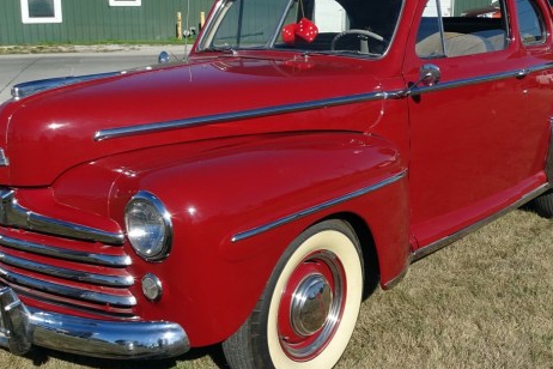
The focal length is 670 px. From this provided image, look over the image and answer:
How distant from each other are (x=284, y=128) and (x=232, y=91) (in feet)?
0.89

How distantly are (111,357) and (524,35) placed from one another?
10.2ft

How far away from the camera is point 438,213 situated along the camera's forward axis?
11.5 feet

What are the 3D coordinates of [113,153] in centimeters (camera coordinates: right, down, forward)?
(-64, -12, 260)

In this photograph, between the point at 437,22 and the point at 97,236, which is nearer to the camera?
the point at 97,236

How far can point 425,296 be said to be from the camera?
355 cm

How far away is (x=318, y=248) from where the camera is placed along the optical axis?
105 inches

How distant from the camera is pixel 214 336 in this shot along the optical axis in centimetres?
232

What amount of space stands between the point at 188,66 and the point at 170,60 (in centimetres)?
54

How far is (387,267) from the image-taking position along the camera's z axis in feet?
9.68

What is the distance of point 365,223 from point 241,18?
63.0 inches

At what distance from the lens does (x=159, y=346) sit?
2.28m

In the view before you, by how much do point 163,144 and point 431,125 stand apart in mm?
1395

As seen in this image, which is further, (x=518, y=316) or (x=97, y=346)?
(x=518, y=316)

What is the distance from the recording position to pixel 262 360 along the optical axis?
2.54 meters

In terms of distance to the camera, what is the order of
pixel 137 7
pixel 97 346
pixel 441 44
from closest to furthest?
pixel 97 346, pixel 441 44, pixel 137 7

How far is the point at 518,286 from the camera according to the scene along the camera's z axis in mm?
3653

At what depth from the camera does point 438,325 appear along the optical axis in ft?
10.6

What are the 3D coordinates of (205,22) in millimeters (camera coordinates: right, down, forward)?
(-442, -1006, 4113)

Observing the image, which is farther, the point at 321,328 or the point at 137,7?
the point at 137,7

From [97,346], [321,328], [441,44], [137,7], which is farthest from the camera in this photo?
[137,7]

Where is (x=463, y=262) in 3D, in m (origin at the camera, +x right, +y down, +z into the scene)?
(1.09, 0.46, 3.98)

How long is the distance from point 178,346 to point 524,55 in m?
2.82
